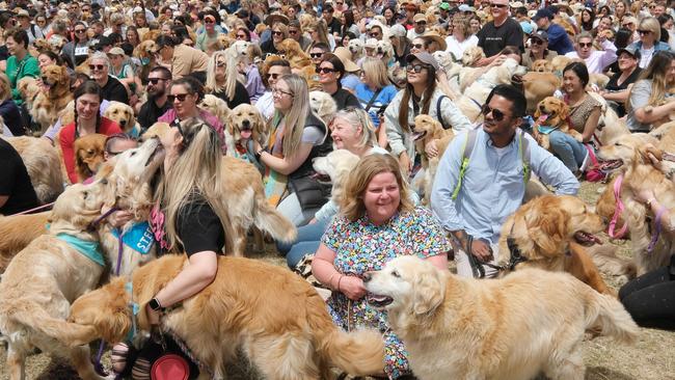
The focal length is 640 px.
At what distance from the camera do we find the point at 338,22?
1722 cm

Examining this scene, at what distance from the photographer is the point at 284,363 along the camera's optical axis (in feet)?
10.5

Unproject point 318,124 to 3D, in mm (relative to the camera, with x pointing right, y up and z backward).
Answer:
(-193, 663, -6418)

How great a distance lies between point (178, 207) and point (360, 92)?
597 centimetres

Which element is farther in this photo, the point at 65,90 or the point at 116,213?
the point at 65,90

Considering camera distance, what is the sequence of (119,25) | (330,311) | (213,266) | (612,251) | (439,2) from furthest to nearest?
1. (439,2)
2. (119,25)
3. (612,251)
4. (330,311)
5. (213,266)

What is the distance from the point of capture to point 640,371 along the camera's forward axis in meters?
4.23

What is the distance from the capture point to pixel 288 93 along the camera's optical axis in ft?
20.6

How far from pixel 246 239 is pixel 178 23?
38.3 feet

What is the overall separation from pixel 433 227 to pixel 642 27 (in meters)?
8.17

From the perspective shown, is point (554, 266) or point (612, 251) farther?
point (612, 251)

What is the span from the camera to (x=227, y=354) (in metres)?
3.44

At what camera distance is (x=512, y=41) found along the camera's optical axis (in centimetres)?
1134

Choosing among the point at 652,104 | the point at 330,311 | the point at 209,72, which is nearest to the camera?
the point at 330,311

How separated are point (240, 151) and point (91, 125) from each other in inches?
65.1

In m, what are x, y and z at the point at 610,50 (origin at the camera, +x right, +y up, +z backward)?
(5.12, 2.62, -11.99)

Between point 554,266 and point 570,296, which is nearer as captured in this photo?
point 570,296

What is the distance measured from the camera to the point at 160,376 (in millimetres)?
3537

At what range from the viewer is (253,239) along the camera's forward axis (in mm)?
6898

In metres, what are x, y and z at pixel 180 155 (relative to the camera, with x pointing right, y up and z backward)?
(-0.92, 0.20, -3.72)

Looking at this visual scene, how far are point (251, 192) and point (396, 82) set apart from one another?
4.93 metres

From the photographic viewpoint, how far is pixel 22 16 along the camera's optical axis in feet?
53.7

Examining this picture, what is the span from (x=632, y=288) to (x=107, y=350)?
155 inches
